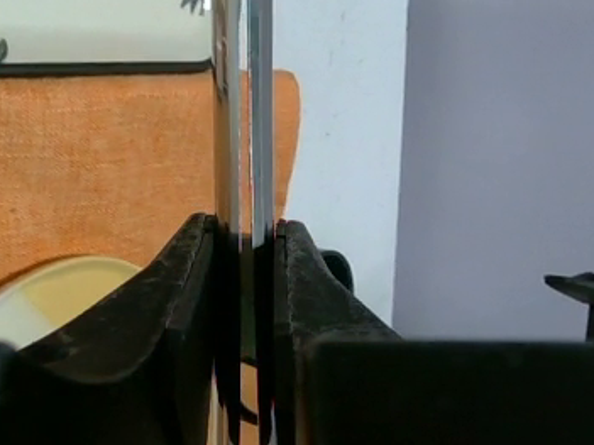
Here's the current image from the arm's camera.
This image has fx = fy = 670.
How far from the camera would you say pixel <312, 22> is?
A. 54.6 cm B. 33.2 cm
A
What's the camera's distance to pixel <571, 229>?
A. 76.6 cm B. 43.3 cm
A
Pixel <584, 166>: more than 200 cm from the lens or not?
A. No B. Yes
A
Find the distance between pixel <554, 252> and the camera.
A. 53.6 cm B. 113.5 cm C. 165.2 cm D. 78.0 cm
D
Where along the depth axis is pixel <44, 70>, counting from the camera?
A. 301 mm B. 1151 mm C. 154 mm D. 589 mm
A
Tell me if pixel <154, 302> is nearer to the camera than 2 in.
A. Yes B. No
B
